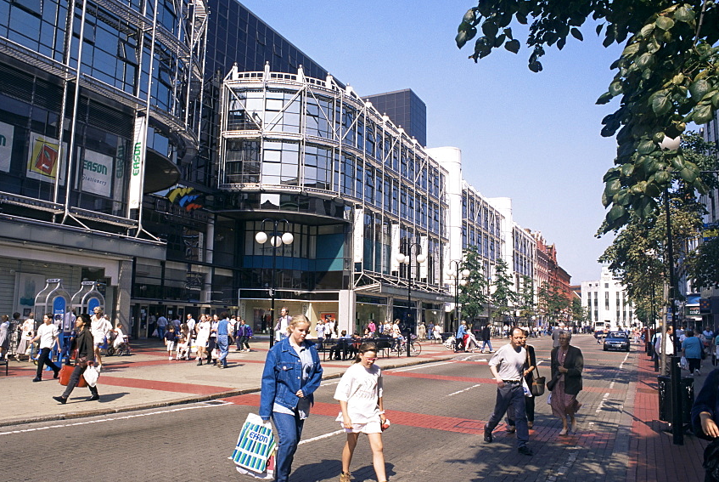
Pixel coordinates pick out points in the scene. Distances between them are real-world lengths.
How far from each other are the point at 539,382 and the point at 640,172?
6.09m

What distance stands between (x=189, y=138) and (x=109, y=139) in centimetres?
597

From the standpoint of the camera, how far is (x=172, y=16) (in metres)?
32.1

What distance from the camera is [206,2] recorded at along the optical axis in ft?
136

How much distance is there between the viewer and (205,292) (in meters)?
43.0

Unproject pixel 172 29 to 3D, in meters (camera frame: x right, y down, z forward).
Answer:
(-10.59, -11.96, 32.24)

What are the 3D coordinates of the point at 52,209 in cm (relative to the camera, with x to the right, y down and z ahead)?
(-1326, -135, 2417)

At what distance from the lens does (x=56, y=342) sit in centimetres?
1557

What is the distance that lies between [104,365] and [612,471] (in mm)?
17226

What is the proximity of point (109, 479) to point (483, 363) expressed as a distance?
22979 millimetres

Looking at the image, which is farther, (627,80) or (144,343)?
(144,343)

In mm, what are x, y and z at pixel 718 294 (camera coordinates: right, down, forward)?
(27285, 4093, 44203)

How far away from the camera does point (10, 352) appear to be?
2088cm

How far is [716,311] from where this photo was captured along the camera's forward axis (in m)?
43.8

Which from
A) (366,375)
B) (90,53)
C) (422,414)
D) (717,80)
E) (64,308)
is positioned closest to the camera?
(717,80)

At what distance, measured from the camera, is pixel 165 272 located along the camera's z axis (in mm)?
39050

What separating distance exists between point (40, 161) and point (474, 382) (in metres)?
20.1

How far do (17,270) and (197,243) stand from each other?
1896cm

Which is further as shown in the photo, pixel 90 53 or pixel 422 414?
pixel 90 53

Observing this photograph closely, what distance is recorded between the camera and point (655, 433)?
33.1ft

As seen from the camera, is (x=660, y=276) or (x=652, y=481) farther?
(x=660, y=276)

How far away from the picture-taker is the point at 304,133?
44.3 m

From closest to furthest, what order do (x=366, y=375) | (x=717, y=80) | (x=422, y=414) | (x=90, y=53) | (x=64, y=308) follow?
(x=717, y=80)
(x=366, y=375)
(x=422, y=414)
(x=64, y=308)
(x=90, y=53)
